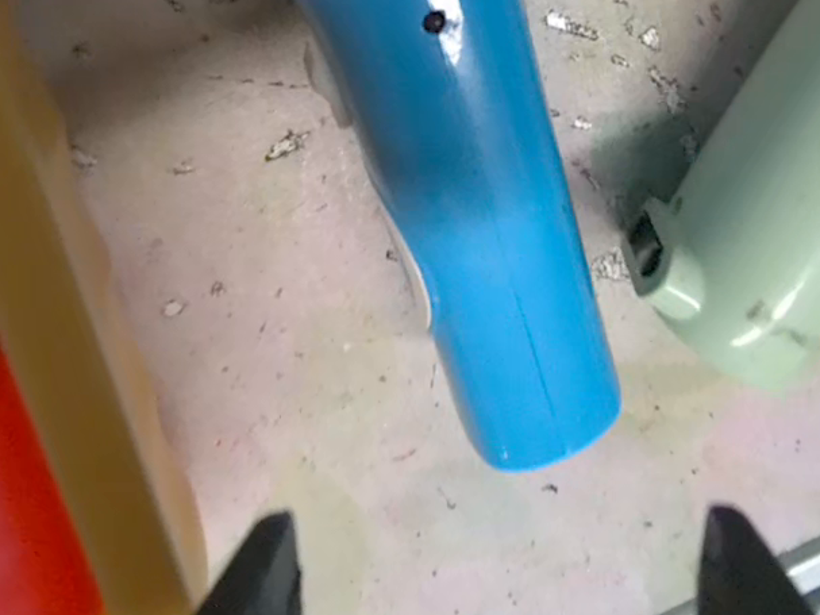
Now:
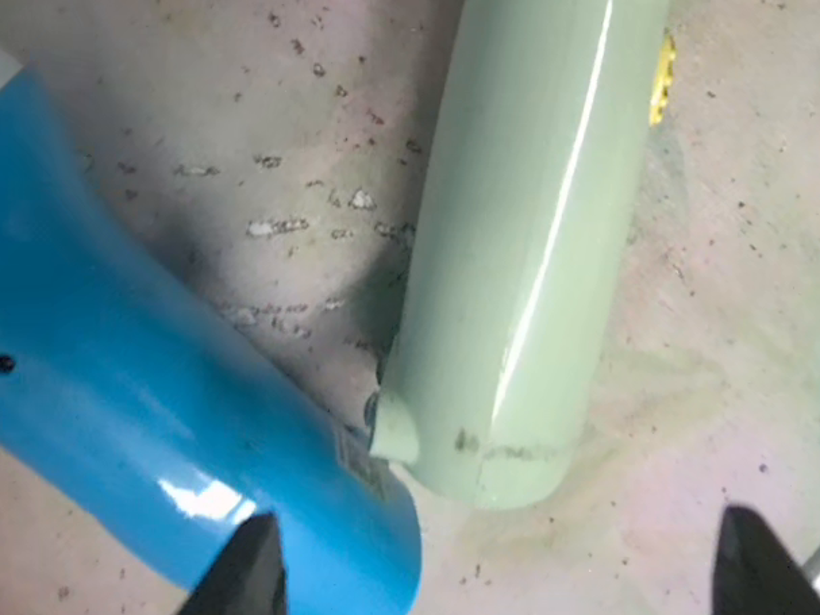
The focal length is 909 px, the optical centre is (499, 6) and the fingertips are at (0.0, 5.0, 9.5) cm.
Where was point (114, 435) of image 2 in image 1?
[478, 144]
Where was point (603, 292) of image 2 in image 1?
out of view
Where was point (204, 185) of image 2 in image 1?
out of view
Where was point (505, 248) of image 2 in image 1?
out of view
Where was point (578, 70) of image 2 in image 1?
out of view
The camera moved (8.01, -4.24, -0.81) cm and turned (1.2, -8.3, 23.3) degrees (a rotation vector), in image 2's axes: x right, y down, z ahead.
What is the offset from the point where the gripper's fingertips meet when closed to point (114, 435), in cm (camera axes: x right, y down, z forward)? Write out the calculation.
In image 1: (478, 144)
Lens distortion: small
With the camera's turn undone = (478, 144) rotated by (-1.2, 8.3, -23.3) degrees = (668, 135)
Parallax in x = 668 - 114 = 554 px
Pixels from centre = 668 - 499 = 169 px
Depth = (focal length * move right - pixels from centre * move ahead) / parallax = (909 * 8.01 - 169 * (-0.81)) / 554 = (7281.09 - (-136.89)) / 554 = 7417.98 / 554 = 13.4 cm
Right of the camera ~ -5.7 cm
Down from the camera ~ 5.9 cm
Offset = (right, down, depth) - fingertips = (-5.7, 5.9, 13.4) - (0.0, 5.0, 9.5) = (-5.7, 0.9, 3.9) cm
Is that point where the fingertips would close? no
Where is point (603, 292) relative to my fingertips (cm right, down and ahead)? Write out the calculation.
In image 1: out of view, so can't triangulate
Depth ~ 15.6 cm
Right of the camera ~ 1.8 cm
Down from the camera ~ 4.6 cm
Offset = (right, down, depth) - fingertips = (1.8, 4.6, 15.6) - (0.0, 5.0, 9.5) = (1.8, -0.4, 6.1) cm
Is that point where the fingertips would close? no
